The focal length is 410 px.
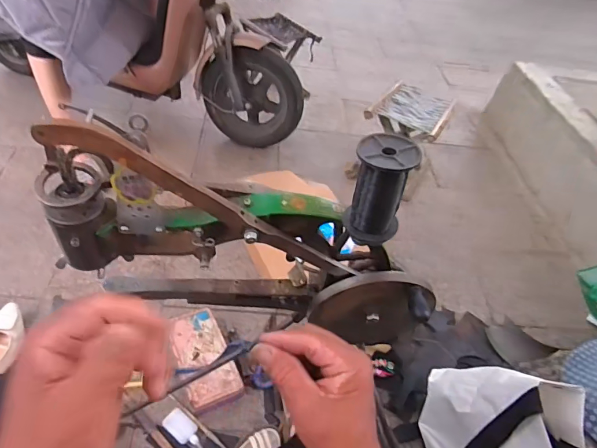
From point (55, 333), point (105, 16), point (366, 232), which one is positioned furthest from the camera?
point (105, 16)

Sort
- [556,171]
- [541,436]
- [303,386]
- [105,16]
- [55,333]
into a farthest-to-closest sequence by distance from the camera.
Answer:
[556,171], [105,16], [541,436], [303,386], [55,333]

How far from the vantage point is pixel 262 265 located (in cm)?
111.5

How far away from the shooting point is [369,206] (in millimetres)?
410

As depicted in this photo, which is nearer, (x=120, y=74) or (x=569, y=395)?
(x=569, y=395)

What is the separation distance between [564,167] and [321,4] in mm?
1531

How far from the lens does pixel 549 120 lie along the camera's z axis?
1.385 metres

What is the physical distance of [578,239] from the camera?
4.033 ft

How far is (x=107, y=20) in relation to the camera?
1.179 m

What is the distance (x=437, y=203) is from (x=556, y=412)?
0.749 m

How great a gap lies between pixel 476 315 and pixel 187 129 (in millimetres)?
1081

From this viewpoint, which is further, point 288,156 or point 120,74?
point 288,156

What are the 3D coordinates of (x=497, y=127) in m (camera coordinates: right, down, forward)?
(0.727, -0.351, 1.588)

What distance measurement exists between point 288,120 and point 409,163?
1028 mm

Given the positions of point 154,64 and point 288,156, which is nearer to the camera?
point 154,64

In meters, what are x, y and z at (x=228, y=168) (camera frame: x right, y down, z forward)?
(-0.235, -0.180, 1.365)

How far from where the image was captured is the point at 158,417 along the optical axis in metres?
0.793

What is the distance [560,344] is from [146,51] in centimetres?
131.2

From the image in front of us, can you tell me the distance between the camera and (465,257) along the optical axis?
44.73 inches

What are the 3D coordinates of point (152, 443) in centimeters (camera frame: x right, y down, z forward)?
(-28.6, 43.0, 76.6)

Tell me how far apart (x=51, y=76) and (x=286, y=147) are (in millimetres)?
722

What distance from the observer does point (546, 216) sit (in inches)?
53.21

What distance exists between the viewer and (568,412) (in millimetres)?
632
